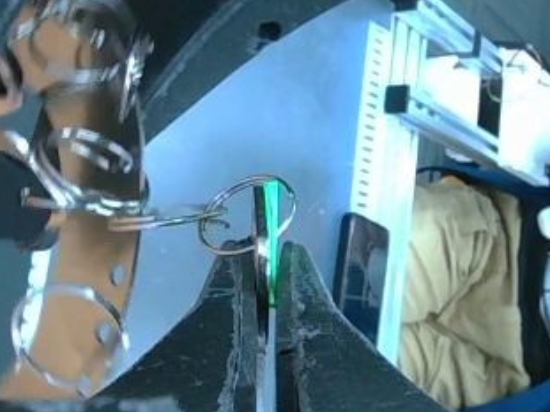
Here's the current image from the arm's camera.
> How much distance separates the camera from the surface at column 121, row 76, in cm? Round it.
Close to 17cm.
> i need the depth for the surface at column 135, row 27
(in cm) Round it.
18cm from the camera.
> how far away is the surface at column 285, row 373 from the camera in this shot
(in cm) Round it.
Close to 9cm.
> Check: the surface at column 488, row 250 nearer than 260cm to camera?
Yes.
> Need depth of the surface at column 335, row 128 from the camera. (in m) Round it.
I'd say 0.71m.
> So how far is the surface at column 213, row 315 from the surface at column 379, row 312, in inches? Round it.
Around 26in, point to point.
